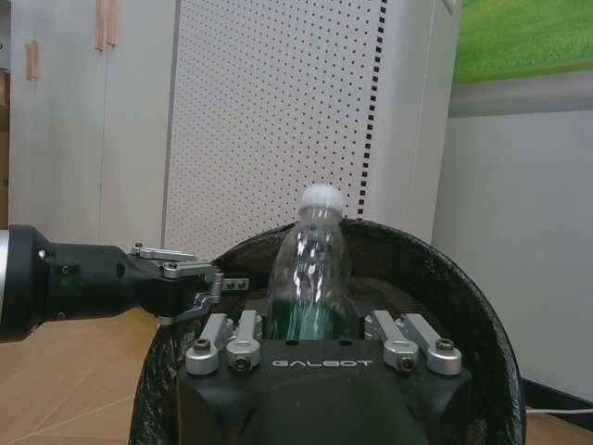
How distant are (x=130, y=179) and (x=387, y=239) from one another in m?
0.95

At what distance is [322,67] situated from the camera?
570 mm

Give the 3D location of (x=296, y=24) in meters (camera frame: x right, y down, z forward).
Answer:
(0.007, -0.337, 0.604)

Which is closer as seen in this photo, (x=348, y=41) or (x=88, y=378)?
(x=348, y=41)

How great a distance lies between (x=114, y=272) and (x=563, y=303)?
3.046 feet

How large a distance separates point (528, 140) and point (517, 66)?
179 millimetres

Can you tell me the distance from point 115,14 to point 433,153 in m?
1.03

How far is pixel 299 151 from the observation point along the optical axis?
60.2cm

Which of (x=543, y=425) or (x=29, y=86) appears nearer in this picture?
(x=543, y=425)

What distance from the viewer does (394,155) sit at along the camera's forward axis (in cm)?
54.1

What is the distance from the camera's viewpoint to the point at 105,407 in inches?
27.02

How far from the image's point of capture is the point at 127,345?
3.071 ft

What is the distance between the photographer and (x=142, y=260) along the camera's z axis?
0.844 feet

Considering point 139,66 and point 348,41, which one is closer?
point 348,41

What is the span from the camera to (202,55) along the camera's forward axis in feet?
2.51

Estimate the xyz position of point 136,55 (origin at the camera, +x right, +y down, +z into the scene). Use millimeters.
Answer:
(-437, -480, 1012)

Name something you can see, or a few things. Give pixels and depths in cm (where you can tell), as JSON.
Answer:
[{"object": "bin", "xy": [435, 278], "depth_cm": 25.0}, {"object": "bottle", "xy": [310, 264]}]

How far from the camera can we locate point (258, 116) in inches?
26.06
